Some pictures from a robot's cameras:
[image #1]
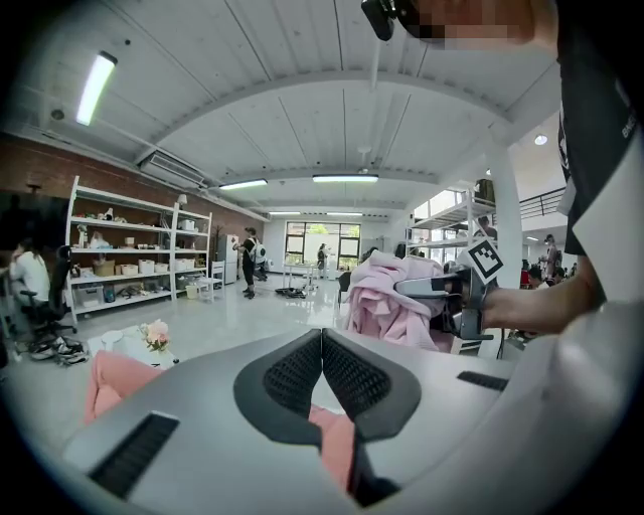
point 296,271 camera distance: 6.9 m
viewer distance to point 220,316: 2.6 m
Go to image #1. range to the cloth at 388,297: 0.2 m
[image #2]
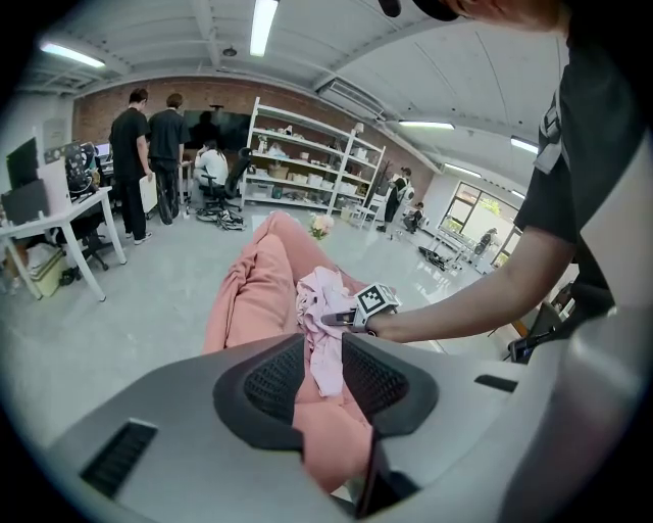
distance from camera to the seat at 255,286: 0.3 m
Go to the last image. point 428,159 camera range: 4.6 m
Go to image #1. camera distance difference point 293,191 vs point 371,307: 4.5 m
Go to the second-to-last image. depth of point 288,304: 3.9 m
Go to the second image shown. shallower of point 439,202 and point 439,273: point 439,273
